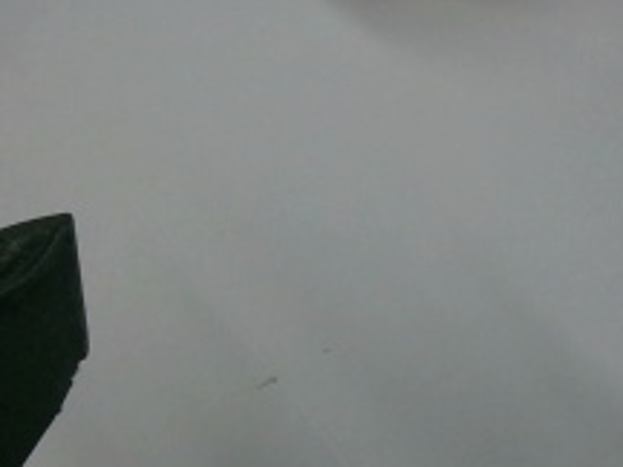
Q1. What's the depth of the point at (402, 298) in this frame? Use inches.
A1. Its depth is about 7.8 inches.

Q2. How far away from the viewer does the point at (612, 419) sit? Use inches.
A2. About 6.9 inches from the camera.

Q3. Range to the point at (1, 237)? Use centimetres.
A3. That's 7.9 centimetres.

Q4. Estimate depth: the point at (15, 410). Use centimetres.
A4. That's 7.1 centimetres.

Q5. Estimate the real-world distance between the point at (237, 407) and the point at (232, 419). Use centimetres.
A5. That's roughly 0.4 centimetres.

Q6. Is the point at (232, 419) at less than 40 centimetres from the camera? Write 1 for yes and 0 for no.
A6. 1

